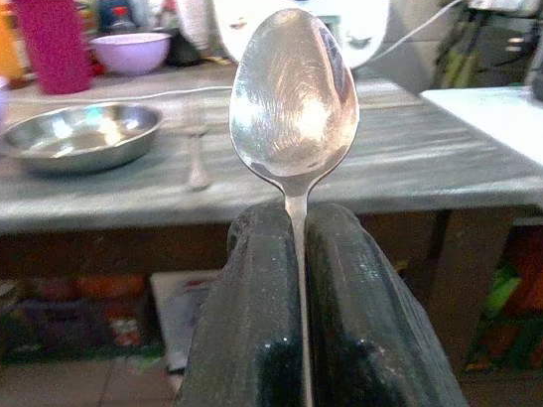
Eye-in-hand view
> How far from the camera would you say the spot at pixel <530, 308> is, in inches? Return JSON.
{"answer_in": 34.2}
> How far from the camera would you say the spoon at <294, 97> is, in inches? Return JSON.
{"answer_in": 4.8}
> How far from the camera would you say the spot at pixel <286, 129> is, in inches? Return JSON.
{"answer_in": 4.8}
